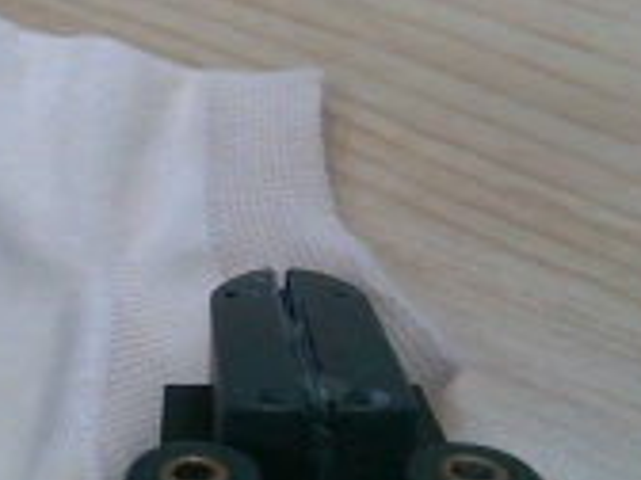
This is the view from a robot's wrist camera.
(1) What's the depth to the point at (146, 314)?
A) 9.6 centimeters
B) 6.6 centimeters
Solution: A
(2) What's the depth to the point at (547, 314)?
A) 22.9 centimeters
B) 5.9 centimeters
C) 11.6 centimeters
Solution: C
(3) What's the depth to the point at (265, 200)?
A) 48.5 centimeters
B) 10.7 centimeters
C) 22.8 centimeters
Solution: B
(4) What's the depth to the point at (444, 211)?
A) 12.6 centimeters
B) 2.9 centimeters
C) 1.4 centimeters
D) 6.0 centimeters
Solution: A
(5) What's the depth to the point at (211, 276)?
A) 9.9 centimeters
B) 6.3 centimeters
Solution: A
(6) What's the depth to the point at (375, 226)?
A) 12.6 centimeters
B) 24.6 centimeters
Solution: A
